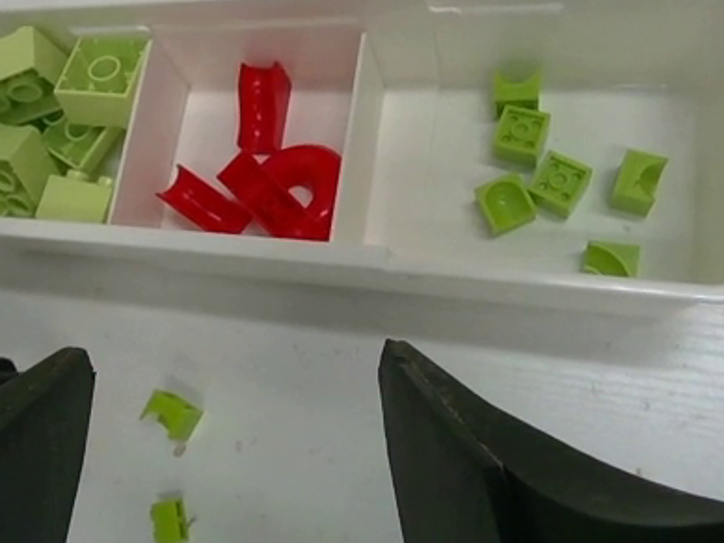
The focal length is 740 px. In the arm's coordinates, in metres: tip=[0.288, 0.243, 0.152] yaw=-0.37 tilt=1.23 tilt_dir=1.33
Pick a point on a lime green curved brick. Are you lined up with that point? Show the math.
Lime green curved brick: pixel (101, 75)
Going straight down, the gripper lands at: (371, 429)
Gap right in the image ≈ -0.091 m
Gap up in the image ≈ 0.138 m
Image right, in the arm's axes = (cos(yaw), sin(yaw)) = (cos(-0.37), sin(-0.37)) = (0.932, -0.362)
Image up, in the arm's axes = (-sin(yaw), cos(yaw)) = (0.362, 0.932)
Move = gap right · image right + gap up · image up = -0.091 · (0.932, -0.362) + 0.138 · (0.362, 0.932) = (-0.035, 0.162) m
New position = tip + move = (0.288, 0.243) + (-0.035, 0.162) = (0.253, 0.405) m
Distance to move = √((-0.035)² + 0.162²) = 0.166 m
Lined up (within 0.02 m)? 0.166 ≥ 0.02, so no
